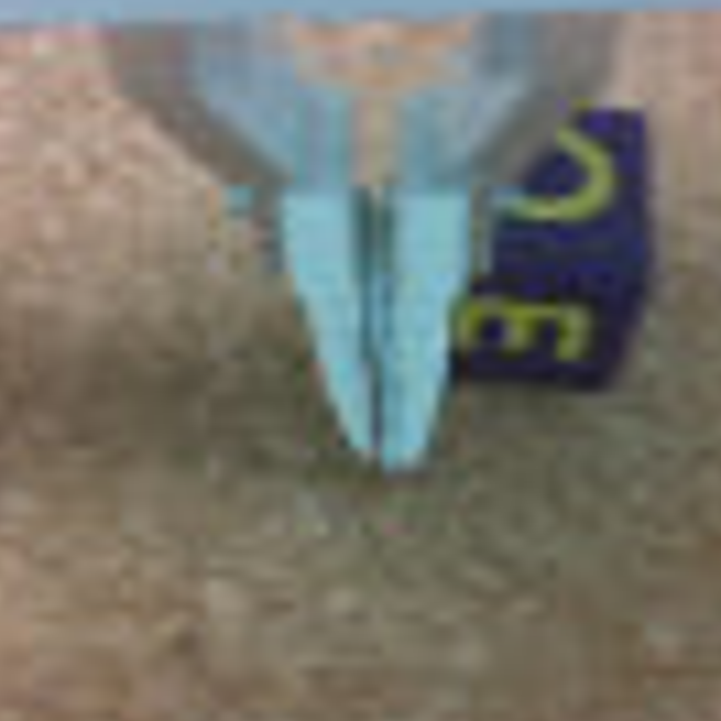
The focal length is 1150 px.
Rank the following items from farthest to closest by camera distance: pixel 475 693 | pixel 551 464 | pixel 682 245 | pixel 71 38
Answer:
1. pixel 71 38
2. pixel 682 245
3. pixel 551 464
4. pixel 475 693

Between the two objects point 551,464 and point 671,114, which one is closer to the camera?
point 551,464

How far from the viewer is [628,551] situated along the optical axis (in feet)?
0.598

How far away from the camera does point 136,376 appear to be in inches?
7.77

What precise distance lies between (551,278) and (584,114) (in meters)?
0.031

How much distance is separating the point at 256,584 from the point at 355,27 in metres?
0.124

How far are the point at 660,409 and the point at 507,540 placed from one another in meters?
0.037

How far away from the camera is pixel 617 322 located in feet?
0.582

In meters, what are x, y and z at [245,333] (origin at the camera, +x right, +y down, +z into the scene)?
(-0.020, -0.005, 0.203)

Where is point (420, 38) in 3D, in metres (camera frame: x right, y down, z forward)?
(0.013, -0.067, 0.242)

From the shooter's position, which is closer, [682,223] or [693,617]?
[693,617]

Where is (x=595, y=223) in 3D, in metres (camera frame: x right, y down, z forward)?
(0.036, -0.021, 0.173)

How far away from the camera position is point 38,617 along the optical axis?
17.5 centimetres

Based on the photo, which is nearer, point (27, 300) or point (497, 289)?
point (497, 289)

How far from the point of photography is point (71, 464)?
18.8 cm

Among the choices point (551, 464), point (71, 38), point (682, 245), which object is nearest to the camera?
point (551, 464)

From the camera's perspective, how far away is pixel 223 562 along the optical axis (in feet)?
0.590

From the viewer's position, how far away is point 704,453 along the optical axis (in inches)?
7.55

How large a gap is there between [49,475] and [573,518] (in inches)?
3.34

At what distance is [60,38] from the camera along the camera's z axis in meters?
0.239

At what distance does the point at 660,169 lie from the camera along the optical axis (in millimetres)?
225

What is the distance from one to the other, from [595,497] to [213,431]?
0.211 feet

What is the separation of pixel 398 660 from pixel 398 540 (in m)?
0.019
